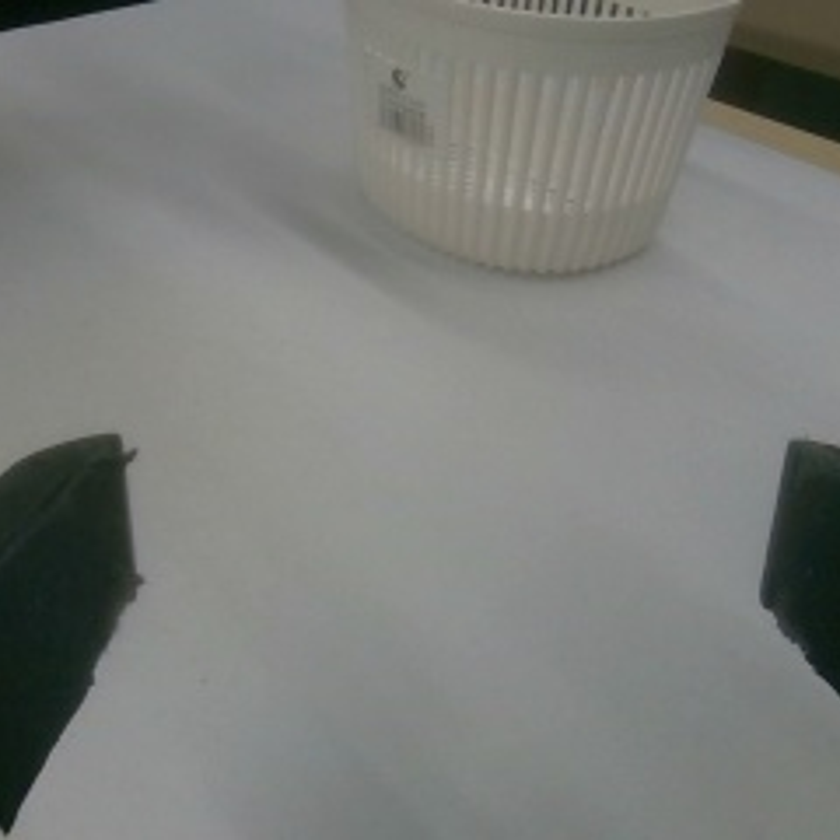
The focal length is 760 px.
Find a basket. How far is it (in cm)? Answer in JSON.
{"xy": [530, 96], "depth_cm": 26.7}
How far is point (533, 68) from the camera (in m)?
0.259
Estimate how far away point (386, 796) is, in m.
0.169
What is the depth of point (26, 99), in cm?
42.5
